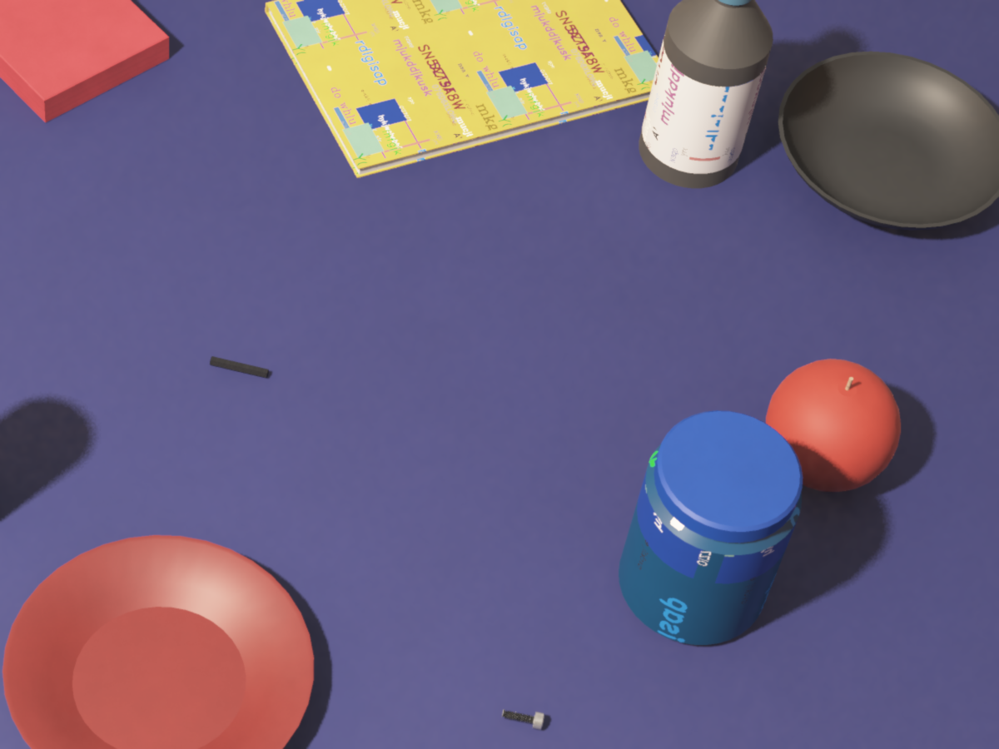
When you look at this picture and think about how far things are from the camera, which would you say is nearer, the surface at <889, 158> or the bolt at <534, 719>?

the bolt at <534, 719>

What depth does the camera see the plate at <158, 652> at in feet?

4.3 ft

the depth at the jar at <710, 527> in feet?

4.2 ft

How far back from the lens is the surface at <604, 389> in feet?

4.8 ft

